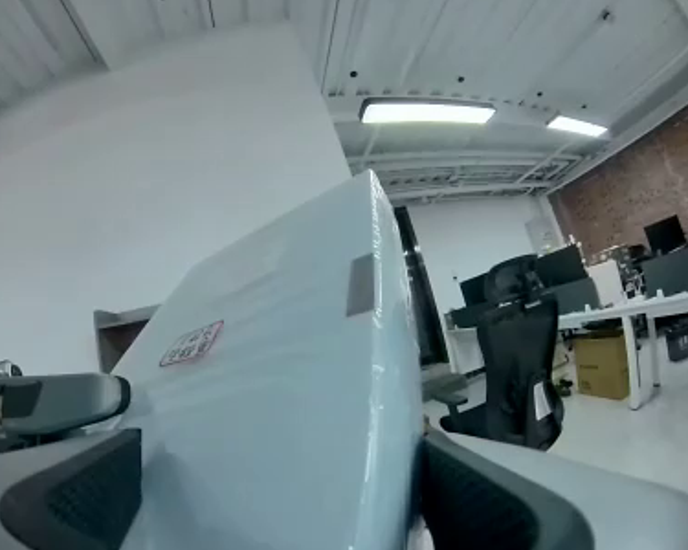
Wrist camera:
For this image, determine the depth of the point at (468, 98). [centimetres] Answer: 247.0 centimetres
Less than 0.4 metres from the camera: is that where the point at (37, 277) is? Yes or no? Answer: no
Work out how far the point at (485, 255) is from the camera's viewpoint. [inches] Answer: 168.2 inches
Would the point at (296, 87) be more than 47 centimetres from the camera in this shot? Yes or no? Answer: yes
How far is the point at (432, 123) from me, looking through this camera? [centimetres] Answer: 274.8 centimetres
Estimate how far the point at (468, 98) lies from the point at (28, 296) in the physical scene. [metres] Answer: 3.527 metres
